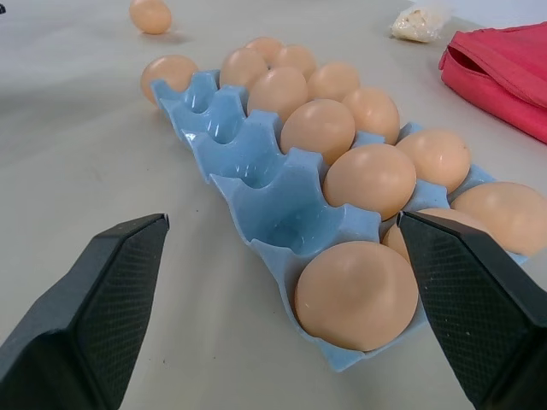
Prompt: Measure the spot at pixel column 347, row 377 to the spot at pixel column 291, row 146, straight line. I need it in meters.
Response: 0.120

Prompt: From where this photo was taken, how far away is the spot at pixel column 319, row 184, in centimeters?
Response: 17.7

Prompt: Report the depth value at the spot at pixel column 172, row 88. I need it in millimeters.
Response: 262

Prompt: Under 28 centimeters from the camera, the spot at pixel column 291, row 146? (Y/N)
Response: Y

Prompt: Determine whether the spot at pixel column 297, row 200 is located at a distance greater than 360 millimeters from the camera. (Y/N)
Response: N

